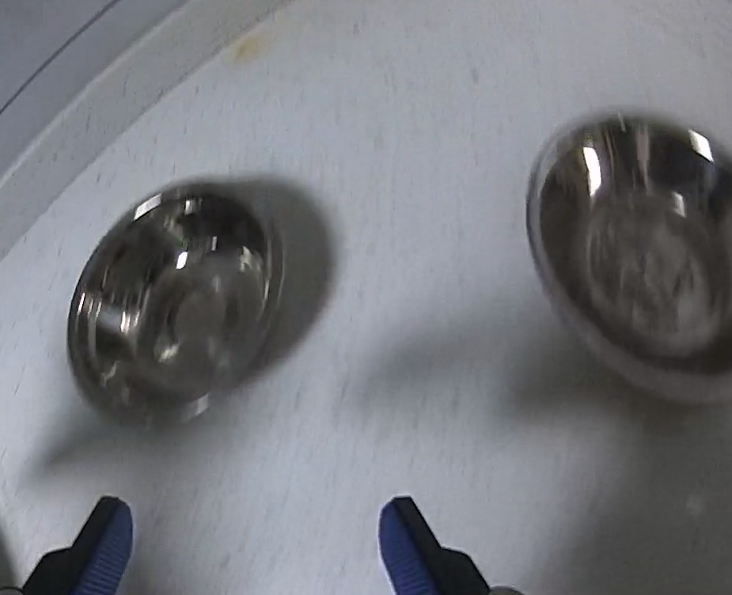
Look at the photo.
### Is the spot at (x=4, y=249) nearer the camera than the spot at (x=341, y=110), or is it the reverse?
The spot at (x=341, y=110)

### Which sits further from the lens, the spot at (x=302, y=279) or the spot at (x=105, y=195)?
The spot at (x=105, y=195)

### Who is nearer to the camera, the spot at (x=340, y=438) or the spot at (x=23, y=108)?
The spot at (x=340, y=438)

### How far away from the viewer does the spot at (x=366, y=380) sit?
23.0 cm

